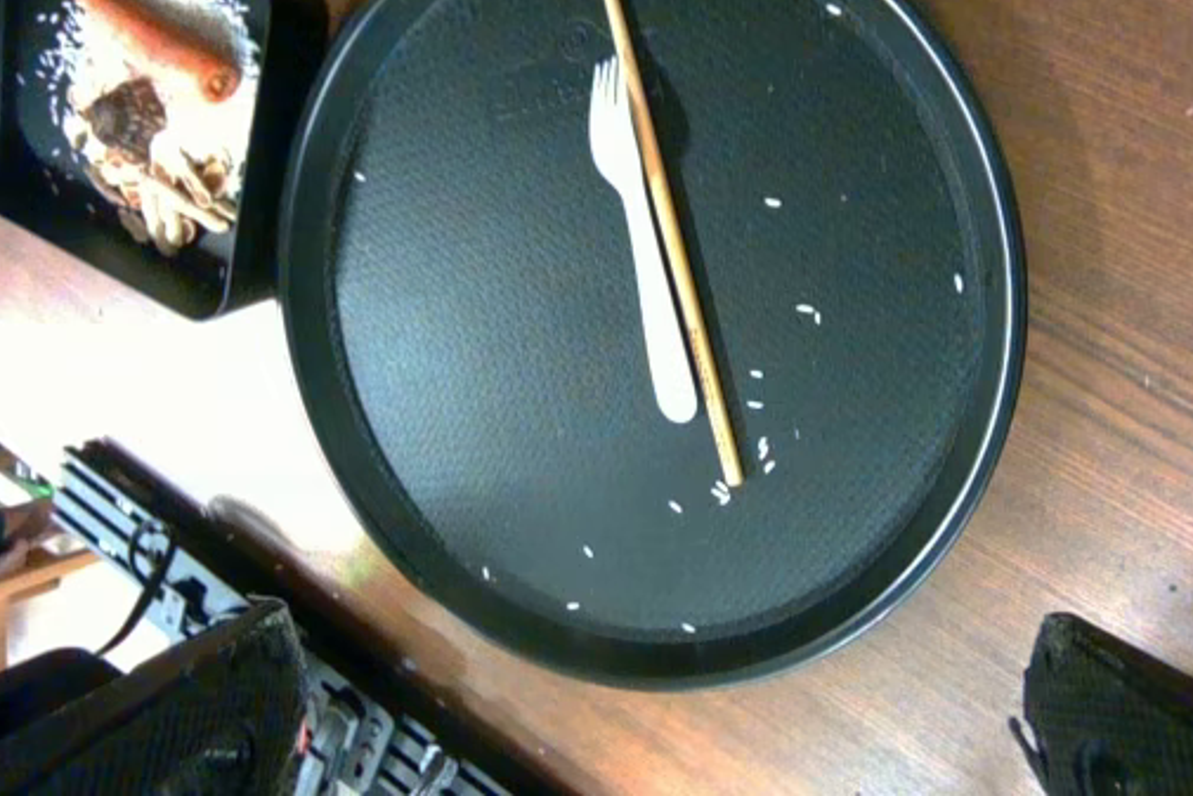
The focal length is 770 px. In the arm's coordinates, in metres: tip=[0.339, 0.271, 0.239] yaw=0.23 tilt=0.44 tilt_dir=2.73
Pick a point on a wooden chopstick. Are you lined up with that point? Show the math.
Wooden chopstick: at (665, 206)
Where the gripper would land: (874, 362)
Error right in the picture ≈ -0.091 m
Error up in the picture ≈ 0.062 m
Picture right, in the arm's axes = (cos(yaw), sin(yaw)) = (cos(0.23), sin(0.23)) = (0.974, 0.228)
Picture up, in the arm's axes = (-sin(yaw), cos(yaw)) = (-0.228, 0.974)
Move = error right * picture right + error up * picture up = -0.091 * (0.974, 0.228) + 0.062 * (-0.228, 0.974) = (-0.103, 0.040) m
Goal = tip + move = (0.339, 0.271) + (-0.103, 0.040) = (0.236, 0.311) m
Distance to move = sqrt((-0.103)^2 + 0.040^2) = 0.110 m
Lined up (within 0.02 m)? 0.110 >= 0.02, so no
